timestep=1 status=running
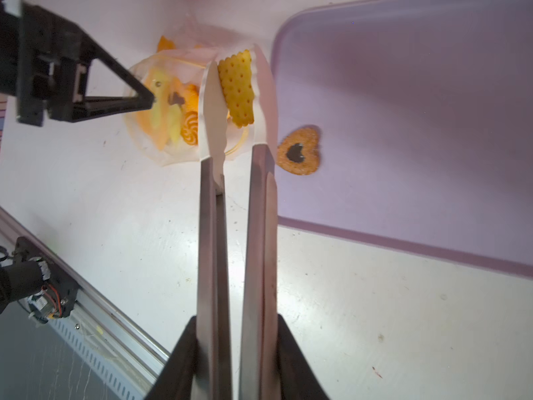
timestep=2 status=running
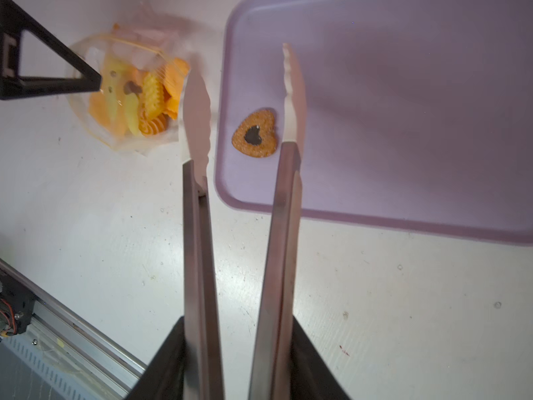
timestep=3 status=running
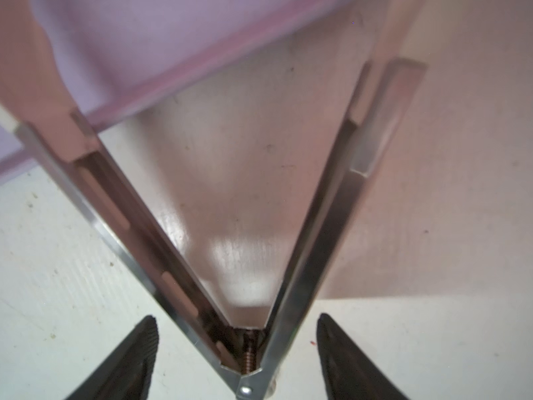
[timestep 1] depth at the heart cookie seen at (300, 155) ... 26.6 cm
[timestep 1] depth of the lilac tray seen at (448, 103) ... 23.7 cm
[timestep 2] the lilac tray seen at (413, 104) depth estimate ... 24.3 cm
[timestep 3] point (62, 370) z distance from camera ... 13.6 cm
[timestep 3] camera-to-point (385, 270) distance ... 10.9 cm
